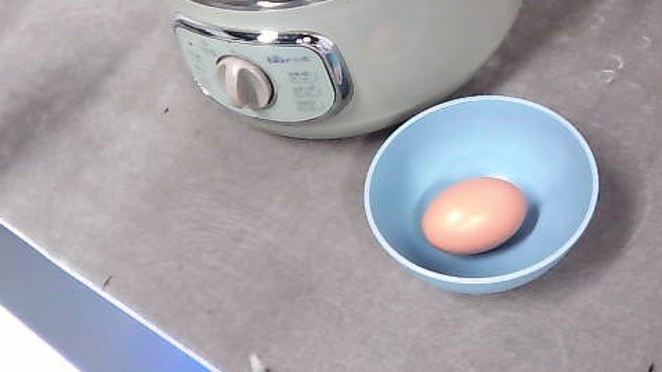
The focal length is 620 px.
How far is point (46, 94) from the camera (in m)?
0.572
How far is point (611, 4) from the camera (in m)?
0.429
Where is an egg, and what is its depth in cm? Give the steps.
Position in the image: (474, 215)
Opposite edges: (427, 239), (522, 192)
Apparent size = sqrt((522 - 427)**2 + (239 - 192)**2) = 106 px
Physical size ~ 5.8 cm
Distance = focal length * physical size / apparent size = 620 * 5.8 / 106 = 33.9 cm
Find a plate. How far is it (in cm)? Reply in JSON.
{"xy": [407, 234], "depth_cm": 37.8}
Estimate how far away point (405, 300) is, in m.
0.384
